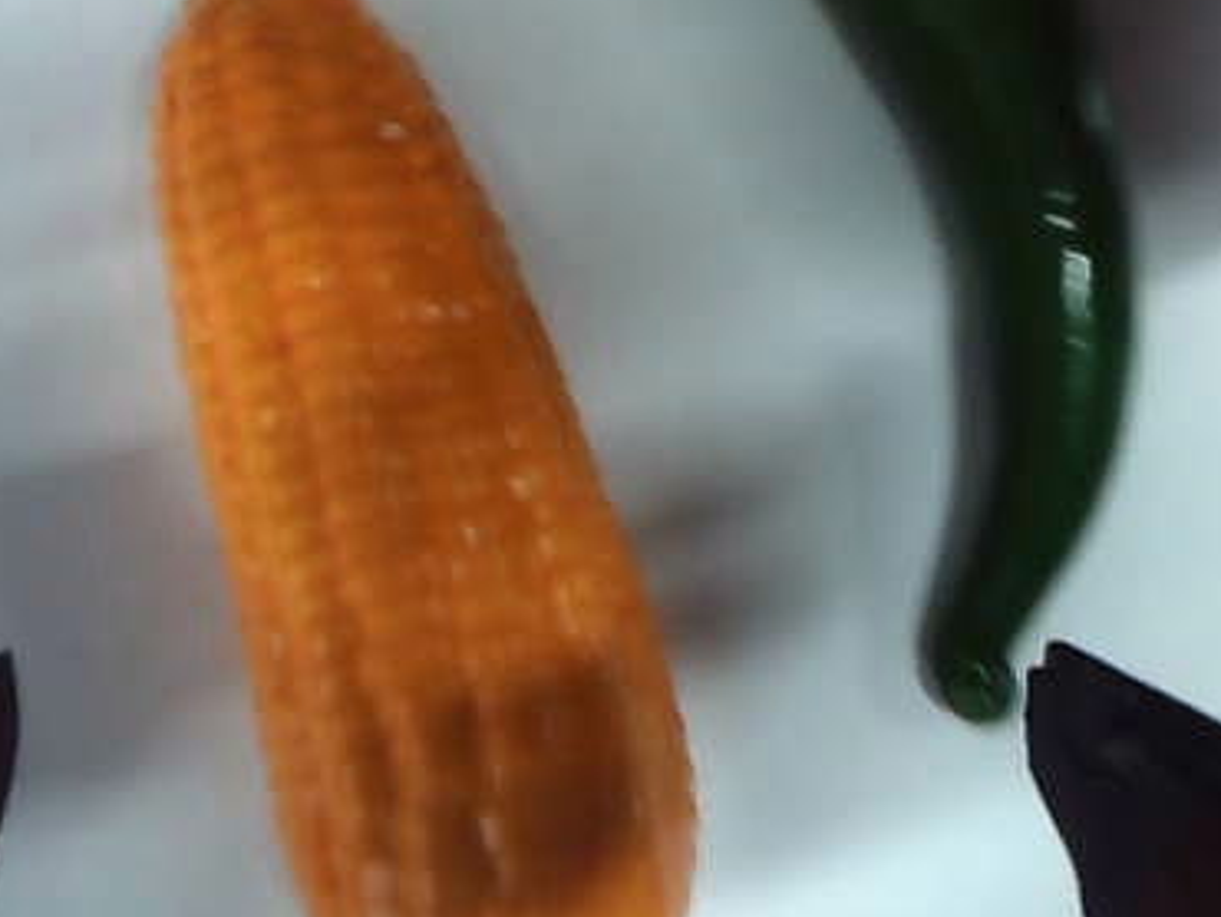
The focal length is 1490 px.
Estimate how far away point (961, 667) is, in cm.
20.3
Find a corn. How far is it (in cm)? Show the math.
Pixel: (457, 667)
Edge pixels: (221, 532), (589, 452)
Size in pixels = √((589 - 221)² + (532 - 452)²) = 377 px
Actual size ≈ 4.4 cm
Depth = focal length × actual size / size in pixels = 1490 × 4.4 / 377 = 17.4 cm
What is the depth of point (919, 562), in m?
0.214
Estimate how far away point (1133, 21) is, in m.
0.224
